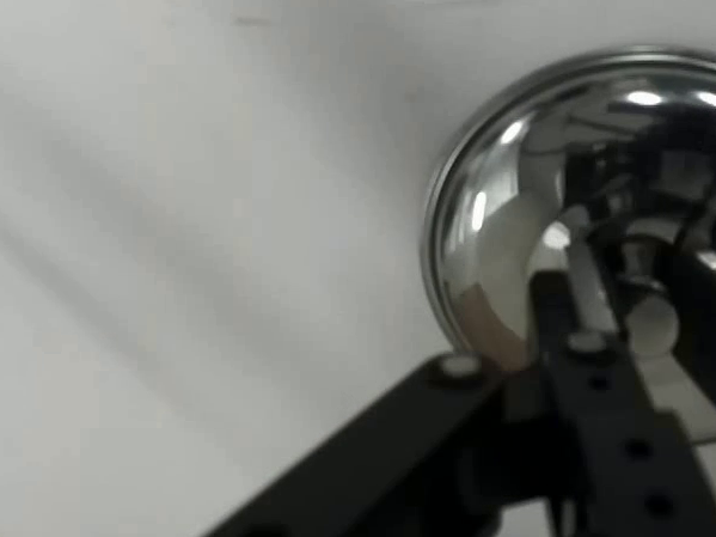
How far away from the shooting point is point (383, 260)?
19.6cm

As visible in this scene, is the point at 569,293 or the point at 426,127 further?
the point at 426,127

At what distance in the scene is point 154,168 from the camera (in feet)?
0.656

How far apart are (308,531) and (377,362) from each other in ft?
0.401

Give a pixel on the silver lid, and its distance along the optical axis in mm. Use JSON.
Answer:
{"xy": [644, 183], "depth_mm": 161}

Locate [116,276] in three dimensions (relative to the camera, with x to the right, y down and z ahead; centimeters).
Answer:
(-5.7, 0.2, 22.2)

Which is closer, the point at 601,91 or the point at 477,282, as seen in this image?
the point at 601,91

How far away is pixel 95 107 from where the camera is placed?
19.5 cm

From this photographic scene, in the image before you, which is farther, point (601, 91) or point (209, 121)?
point (209, 121)

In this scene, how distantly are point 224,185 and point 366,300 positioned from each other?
4.1 centimetres

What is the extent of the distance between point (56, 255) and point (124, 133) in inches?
1.71

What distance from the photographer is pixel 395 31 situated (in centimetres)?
16.4

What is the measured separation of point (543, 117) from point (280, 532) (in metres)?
0.097

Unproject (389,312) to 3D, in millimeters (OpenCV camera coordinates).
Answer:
(7, 10, 205)

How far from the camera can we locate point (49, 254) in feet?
0.736

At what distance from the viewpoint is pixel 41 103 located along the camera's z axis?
0.651 ft

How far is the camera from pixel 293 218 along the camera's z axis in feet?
0.646

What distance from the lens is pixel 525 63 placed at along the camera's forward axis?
160 mm
